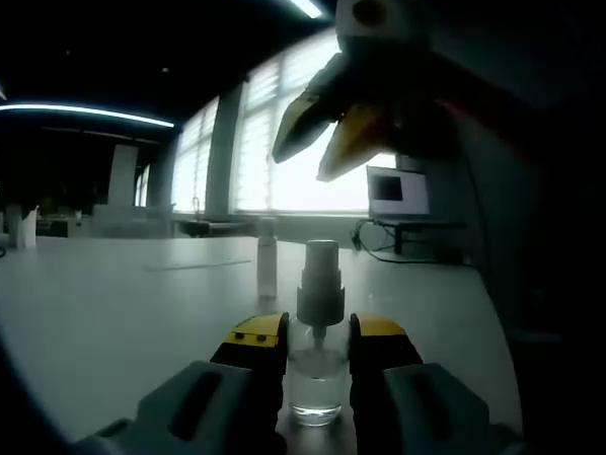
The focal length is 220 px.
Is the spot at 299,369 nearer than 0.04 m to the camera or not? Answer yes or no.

no

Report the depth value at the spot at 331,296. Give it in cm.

The spot at 331,296 sits about 9 cm away.

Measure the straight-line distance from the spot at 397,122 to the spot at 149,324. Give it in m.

Around 0.30 m.

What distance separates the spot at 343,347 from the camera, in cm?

Somewhere near 9 cm.

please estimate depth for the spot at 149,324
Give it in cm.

It's roughly 18 cm from the lens.

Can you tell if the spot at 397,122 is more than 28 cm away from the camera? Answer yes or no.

no

